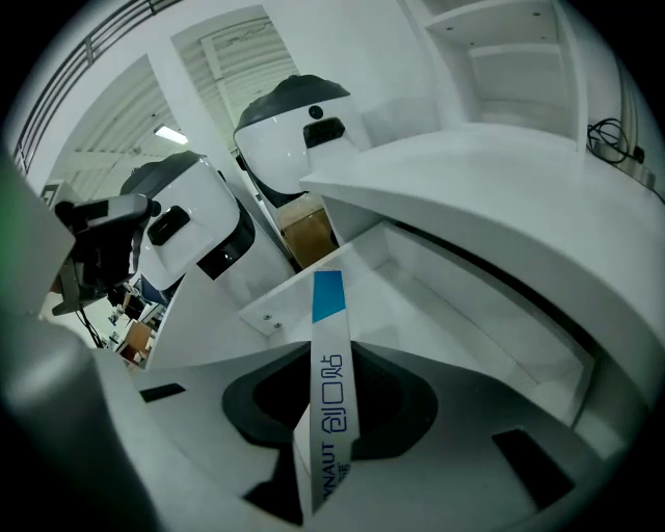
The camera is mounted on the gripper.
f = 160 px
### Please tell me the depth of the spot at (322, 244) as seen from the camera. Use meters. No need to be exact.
0.38 m

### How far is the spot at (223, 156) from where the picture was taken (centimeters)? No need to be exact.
85 cm

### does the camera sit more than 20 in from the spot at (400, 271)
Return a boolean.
false

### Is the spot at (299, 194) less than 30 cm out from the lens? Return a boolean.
false

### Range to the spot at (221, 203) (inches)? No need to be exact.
20 in

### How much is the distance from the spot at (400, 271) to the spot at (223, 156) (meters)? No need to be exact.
1.33 m

